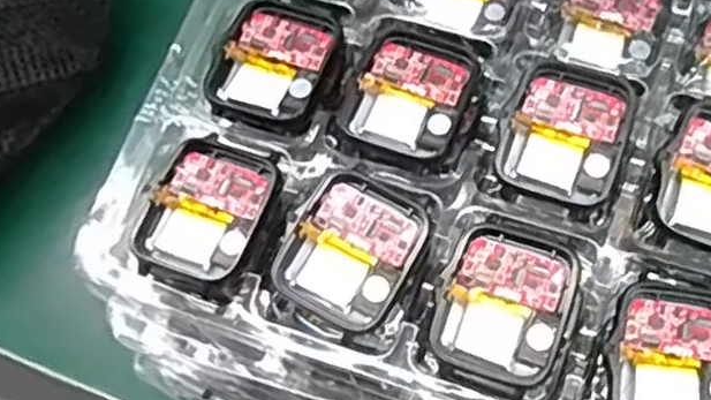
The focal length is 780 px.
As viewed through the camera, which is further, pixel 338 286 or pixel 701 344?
pixel 338 286

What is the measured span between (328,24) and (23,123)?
0.583 feet

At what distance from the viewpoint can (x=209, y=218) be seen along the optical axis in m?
0.255

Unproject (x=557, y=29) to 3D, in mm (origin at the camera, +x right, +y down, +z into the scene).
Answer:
(70, -59, 265)

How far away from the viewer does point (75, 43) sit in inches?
15.16

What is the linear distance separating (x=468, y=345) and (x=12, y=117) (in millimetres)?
251

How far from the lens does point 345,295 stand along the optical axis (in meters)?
0.236

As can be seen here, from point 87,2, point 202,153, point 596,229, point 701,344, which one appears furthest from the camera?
point 87,2

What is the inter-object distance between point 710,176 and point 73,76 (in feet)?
0.949

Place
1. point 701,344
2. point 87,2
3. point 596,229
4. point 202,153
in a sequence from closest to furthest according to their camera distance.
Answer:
point 701,344 < point 596,229 < point 202,153 < point 87,2

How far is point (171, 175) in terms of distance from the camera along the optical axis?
0.851ft

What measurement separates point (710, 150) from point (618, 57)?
0.174ft

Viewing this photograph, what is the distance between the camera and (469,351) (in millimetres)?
222

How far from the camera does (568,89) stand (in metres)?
0.238

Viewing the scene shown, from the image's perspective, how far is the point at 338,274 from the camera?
23.7cm

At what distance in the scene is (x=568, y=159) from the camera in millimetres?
234

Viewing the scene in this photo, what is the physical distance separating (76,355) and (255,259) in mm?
162

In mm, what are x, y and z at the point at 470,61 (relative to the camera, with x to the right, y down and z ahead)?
(38, -45, 256)

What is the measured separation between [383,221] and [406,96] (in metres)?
0.045

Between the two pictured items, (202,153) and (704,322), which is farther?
(202,153)

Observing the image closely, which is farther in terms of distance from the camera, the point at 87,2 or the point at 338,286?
the point at 87,2

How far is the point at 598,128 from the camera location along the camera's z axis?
233 mm

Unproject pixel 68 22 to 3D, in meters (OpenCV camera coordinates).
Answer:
(-0.124, -0.078, 0.380)
